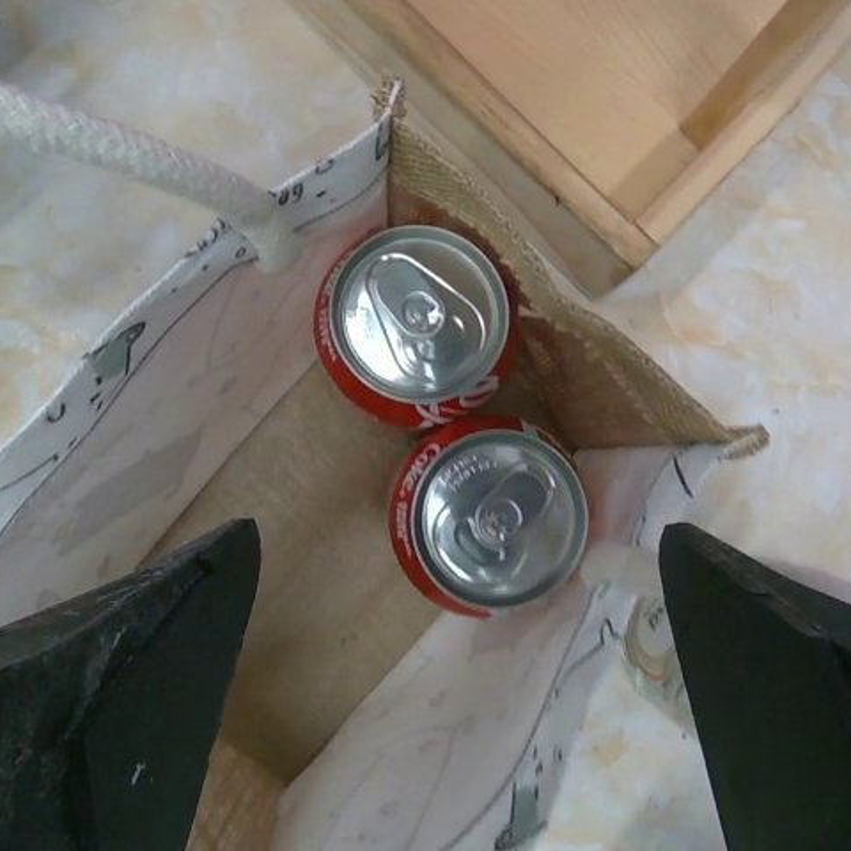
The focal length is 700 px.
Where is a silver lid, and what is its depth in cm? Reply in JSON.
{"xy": [421, 305], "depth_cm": 20.7}
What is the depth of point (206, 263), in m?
0.167
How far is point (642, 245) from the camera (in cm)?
29.0
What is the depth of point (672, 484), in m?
0.192
